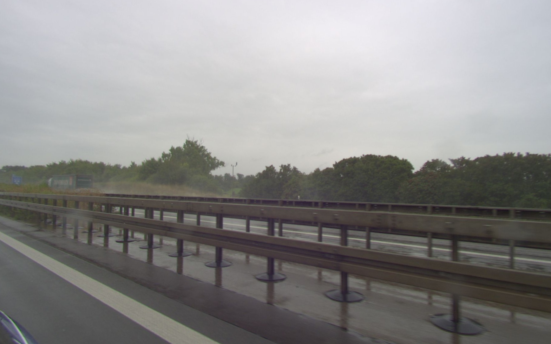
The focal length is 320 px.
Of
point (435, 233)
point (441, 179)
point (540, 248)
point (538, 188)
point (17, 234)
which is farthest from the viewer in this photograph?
point (441, 179)

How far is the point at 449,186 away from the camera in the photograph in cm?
2437

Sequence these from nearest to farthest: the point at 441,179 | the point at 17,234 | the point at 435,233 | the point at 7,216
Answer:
the point at 435,233, the point at 17,234, the point at 7,216, the point at 441,179

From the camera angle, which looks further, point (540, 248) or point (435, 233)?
point (435, 233)

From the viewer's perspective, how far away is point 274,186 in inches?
1403

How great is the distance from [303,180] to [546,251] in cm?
3265

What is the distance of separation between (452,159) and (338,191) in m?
10.1

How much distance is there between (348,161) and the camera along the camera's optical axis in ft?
102

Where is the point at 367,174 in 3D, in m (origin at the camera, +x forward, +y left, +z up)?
(29.10, -8.44, -0.26)

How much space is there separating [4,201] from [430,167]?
30.8 metres

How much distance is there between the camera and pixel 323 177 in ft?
106

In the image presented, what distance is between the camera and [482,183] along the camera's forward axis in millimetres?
25051

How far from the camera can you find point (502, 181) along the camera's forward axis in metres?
22.4

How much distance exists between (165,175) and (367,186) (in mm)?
47927

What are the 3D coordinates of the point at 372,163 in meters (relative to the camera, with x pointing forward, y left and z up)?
(29.76, -9.10, 0.75)

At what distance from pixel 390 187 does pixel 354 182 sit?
3.09m

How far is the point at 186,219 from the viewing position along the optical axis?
15.4 metres

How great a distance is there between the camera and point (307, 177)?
3420 centimetres

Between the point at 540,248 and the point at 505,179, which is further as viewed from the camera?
the point at 505,179

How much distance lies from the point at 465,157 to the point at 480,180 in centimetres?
216

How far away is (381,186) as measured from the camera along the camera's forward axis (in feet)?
92.4

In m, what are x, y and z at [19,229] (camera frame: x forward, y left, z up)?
(10.95, 8.96, -1.98)

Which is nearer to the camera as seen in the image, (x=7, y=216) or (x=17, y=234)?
(x=17, y=234)
